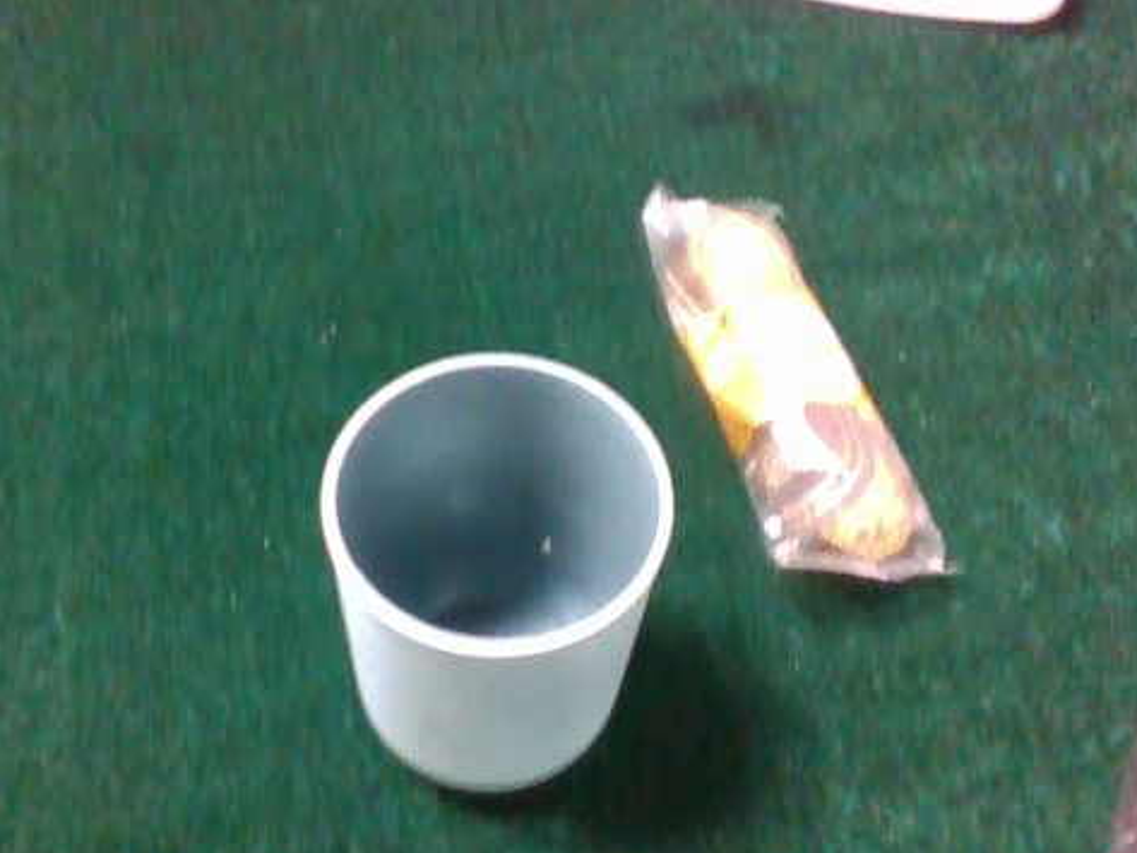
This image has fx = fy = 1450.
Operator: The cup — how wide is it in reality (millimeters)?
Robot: Roughly 70 mm
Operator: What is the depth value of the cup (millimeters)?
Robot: Roughly 363 mm
